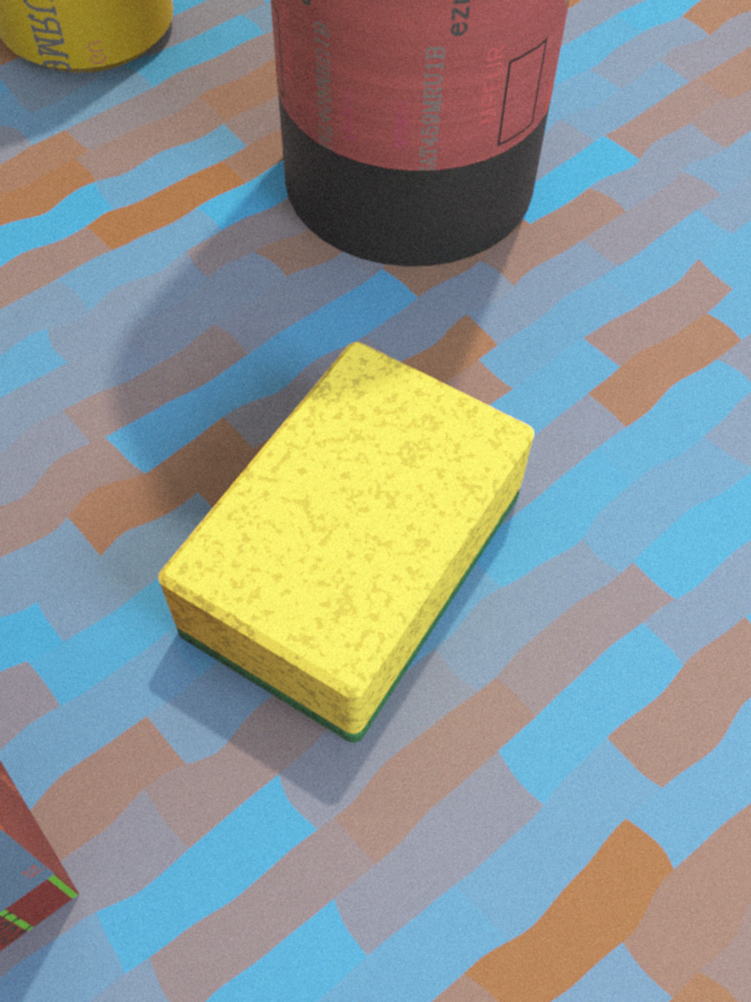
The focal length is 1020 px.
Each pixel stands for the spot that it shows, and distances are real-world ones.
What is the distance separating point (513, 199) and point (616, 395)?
0.075 meters

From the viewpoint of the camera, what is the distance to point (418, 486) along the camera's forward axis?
0.252 meters

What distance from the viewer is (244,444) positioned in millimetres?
299

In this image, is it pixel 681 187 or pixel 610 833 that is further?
pixel 681 187

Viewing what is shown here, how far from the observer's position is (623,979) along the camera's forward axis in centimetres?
22.6

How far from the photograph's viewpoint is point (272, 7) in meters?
0.296

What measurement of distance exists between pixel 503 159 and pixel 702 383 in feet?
0.301

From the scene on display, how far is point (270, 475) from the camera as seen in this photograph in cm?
25.3

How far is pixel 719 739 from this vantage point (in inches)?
10.04

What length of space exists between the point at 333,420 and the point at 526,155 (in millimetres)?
120

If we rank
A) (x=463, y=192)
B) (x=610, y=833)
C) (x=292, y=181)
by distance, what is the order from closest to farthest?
(x=610, y=833) → (x=463, y=192) → (x=292, y=181)

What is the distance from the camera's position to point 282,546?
243 millimetres

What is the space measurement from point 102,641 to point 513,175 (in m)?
0.189

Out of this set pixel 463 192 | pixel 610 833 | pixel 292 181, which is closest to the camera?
pixel 610 833

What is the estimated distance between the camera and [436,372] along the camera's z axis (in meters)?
0.315

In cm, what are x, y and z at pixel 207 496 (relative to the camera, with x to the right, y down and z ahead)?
(-4.8, -0.1, 29.0)

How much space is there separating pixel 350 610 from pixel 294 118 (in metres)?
0.163

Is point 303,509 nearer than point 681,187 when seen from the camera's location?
Yes

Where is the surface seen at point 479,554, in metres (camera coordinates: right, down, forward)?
(0.028, 0.014, 0.277)

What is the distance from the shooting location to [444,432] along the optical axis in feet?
0.856

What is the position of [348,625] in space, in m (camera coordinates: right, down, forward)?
(-0.006, 0.028, 0.232)

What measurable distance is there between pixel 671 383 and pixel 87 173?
213mm
